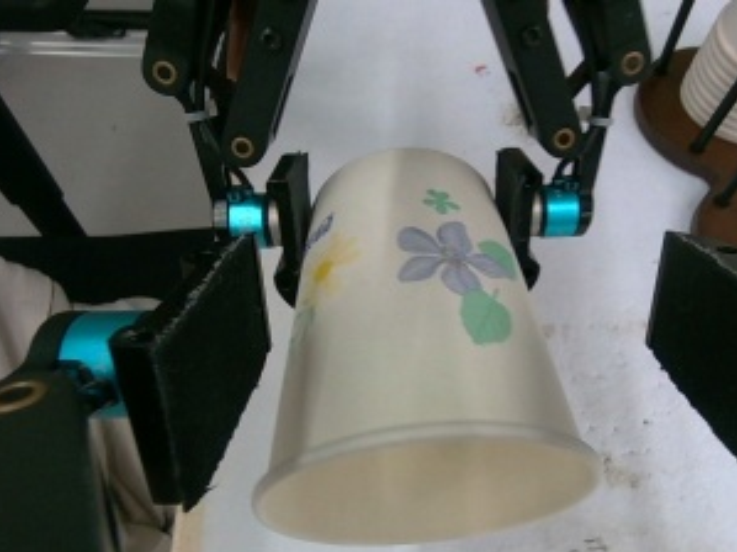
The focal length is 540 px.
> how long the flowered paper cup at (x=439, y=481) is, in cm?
8.7 centimetres
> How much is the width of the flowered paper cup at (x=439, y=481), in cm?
5.4 centimetres
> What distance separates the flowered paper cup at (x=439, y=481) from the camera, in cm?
13.9 centimetres
